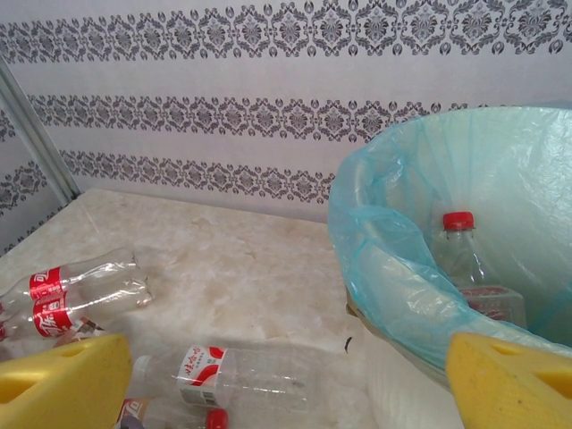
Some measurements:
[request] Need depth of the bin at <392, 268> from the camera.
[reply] Roughly 193 millimeters.
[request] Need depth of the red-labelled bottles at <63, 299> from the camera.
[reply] Roughly 517 millimeters.
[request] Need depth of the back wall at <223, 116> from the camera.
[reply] Roughly 623 millimeters.
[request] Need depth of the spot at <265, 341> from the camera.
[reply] Roughly 497 millimeters.
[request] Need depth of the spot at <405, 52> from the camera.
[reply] Roughly 464 millimeters.
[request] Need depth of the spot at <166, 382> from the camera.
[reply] Roughly 426 millimeters.
